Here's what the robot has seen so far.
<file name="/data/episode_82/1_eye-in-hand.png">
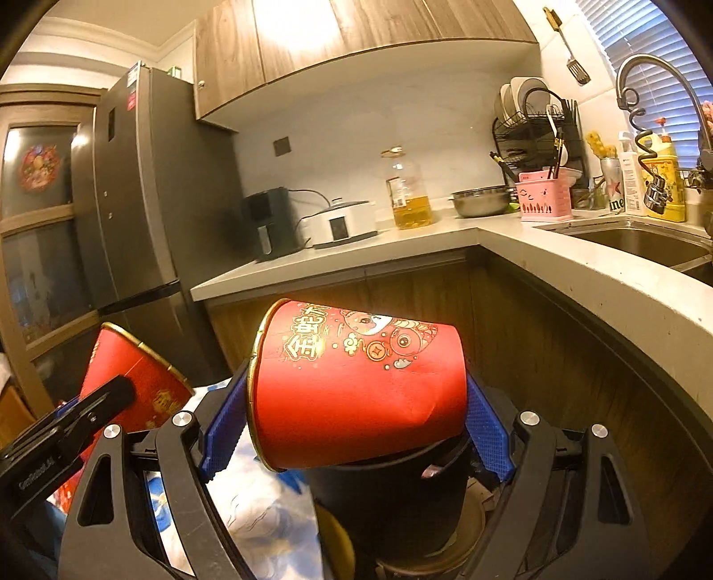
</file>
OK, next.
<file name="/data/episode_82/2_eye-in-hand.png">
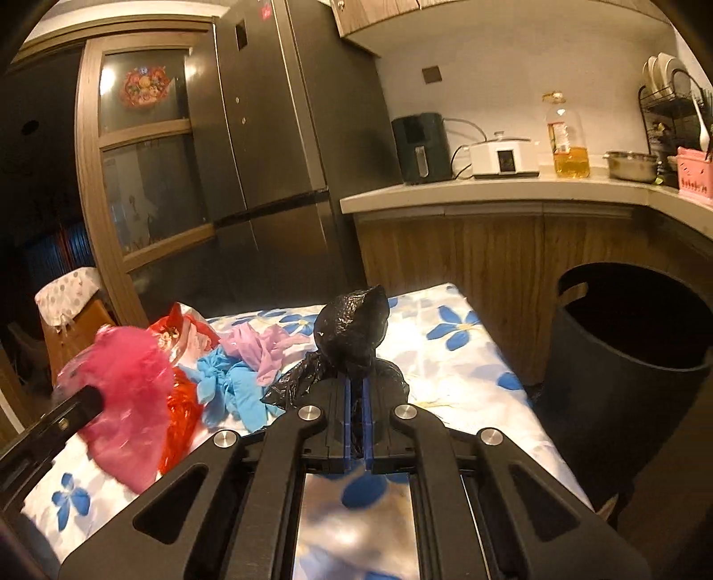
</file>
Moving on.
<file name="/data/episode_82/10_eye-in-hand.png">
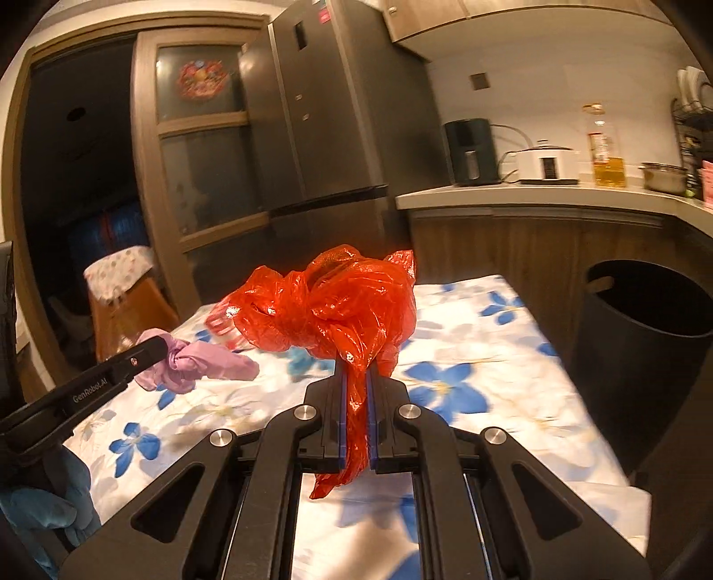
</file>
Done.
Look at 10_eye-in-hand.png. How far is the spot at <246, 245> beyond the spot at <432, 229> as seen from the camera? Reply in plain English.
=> 16.2 in more distance.
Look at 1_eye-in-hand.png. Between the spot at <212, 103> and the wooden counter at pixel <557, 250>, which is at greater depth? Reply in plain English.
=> The spot at <212, 103> is the more distant one.
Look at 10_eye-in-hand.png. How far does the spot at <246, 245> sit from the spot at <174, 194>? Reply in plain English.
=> Looks like 18.8 in.
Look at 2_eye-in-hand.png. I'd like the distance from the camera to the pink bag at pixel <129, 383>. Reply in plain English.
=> I'd say 4.4 in.
